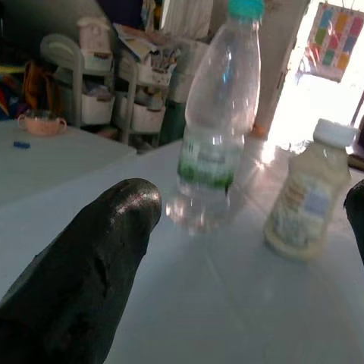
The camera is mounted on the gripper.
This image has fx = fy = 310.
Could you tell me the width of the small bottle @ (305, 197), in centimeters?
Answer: 4.9 cm wide.
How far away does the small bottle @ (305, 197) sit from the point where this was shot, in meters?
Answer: Looks like 0.266 m.
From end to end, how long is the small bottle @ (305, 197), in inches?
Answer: My estimate is 4.9 in.
